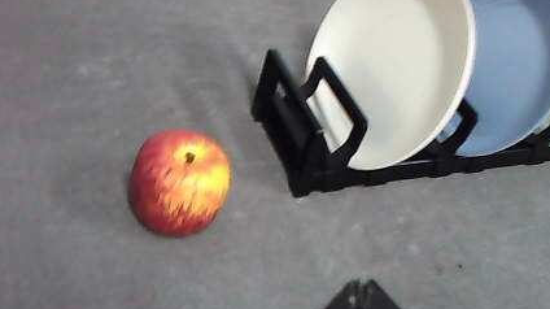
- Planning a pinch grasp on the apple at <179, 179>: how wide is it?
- ~6.9 cm.
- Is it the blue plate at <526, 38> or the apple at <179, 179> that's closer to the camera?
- The apple.
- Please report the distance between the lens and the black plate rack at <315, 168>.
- ~52.9 cm.
